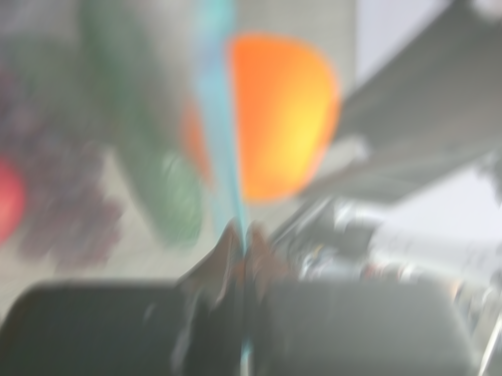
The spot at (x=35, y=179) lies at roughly 26.4cm from the camera.
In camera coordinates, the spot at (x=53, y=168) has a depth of 27.3cm.
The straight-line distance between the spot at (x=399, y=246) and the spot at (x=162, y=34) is 48.9cm.
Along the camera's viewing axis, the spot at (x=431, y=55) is 15.9cm out.
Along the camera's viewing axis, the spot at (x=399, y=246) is 53.6cm out.
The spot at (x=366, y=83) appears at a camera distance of 17.7cm.
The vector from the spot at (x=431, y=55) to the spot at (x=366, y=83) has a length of 3.4cm.
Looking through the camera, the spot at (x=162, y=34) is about 30.9cm away.
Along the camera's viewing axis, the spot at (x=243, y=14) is 40.9cm out.
